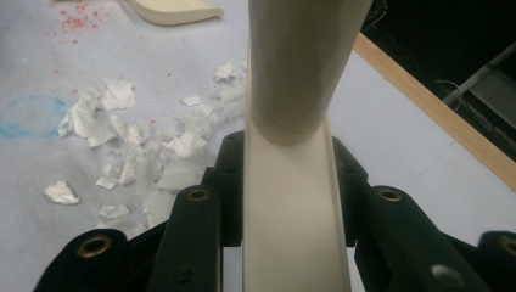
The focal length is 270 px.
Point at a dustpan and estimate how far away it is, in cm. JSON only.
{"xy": [166, 12], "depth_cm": 29.7}
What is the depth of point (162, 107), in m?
0.245
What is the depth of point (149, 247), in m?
0.067
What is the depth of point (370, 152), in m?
0.282
